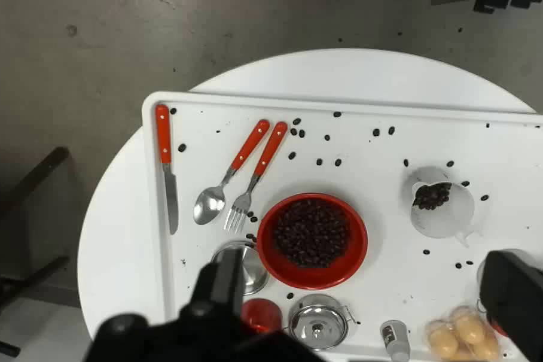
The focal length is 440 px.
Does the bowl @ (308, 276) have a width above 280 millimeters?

No.

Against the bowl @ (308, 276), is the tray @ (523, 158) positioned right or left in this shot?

Right.

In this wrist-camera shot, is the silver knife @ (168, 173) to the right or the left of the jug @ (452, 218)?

Left.

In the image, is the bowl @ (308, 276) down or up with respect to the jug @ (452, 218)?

Down.

